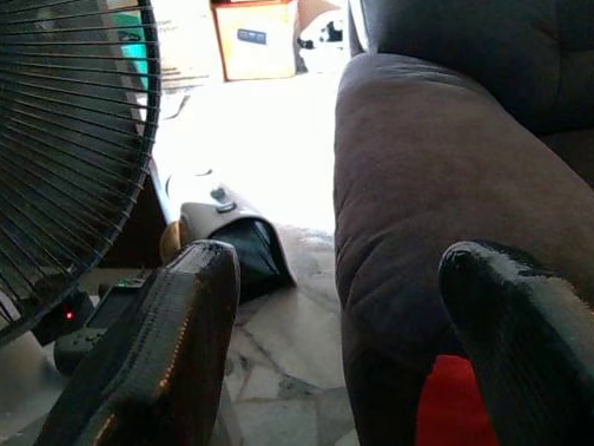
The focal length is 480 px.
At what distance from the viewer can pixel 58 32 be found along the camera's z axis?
0.905ft

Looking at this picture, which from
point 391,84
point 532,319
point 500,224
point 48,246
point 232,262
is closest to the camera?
point 532,319

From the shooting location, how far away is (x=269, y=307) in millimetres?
1128

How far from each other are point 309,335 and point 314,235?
377 millimetres

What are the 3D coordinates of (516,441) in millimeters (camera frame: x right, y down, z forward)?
(34, 34, 73)

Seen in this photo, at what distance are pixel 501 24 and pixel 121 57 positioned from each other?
638 millimetres

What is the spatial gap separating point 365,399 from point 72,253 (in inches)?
10.97

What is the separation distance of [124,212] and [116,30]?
0.118 metres

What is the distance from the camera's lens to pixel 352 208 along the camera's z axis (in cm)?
42.4

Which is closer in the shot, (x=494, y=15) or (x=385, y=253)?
(x=385, y=253)

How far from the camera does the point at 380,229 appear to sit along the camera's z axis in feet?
1.239

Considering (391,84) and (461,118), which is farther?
(391,84)

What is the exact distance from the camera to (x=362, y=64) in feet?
2.628

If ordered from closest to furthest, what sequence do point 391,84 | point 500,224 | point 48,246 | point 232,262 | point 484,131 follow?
point 232,262
point 48,246
point 500,224
point 484,131
point 391,84

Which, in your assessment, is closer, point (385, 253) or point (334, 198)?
point (385, 253)

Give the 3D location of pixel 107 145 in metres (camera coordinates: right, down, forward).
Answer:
(-0.124, -0.050, 0.313)

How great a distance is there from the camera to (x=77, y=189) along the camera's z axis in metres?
0.301

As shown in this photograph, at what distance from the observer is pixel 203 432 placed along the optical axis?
0.243ft

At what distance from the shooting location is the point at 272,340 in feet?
3.418

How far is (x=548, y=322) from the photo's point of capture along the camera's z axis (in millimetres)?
65

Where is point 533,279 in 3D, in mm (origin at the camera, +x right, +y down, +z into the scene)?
(38, 9, 75)

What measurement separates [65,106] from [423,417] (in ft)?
0.968

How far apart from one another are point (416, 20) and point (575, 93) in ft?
0.969
